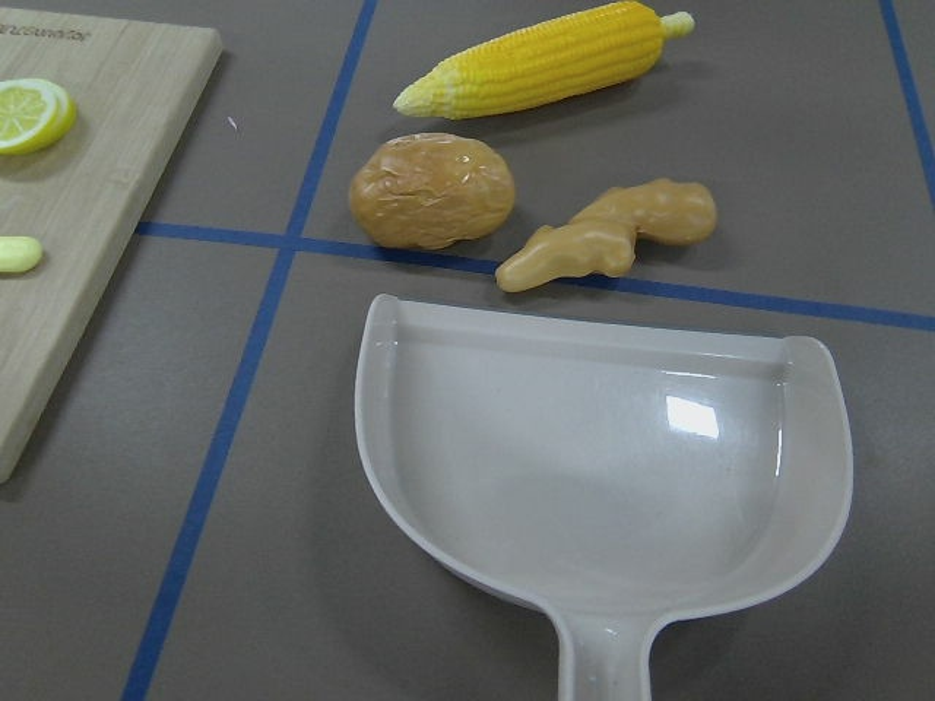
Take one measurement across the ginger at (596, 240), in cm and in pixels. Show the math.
Physical span ≈ 13.2 cm
Edge pixels: (499, 284), (708, 191)
Span in pixels = √((708 − 499)² + (284 − 191)²) = 229 px
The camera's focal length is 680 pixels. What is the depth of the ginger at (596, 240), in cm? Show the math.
Depth = focal length × physical span ÷ span in pixels = 680 × 13.2 ÷ 229 = 39.2 cm
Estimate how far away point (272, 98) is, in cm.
46.1
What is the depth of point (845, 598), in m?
0.310
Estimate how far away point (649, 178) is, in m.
0.431
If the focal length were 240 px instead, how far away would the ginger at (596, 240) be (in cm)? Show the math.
Depth = focal length × physical span ÷ span in pixels = 240 × 13.2 ÷ 229 = 13.8 cm
